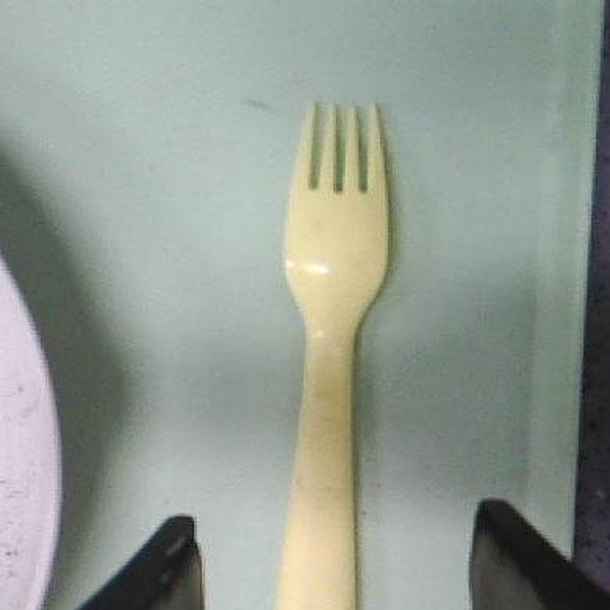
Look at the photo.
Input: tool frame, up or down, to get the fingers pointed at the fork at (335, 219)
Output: Up
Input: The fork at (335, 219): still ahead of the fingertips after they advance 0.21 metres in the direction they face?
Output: No
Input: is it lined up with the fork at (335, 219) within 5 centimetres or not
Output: Yes
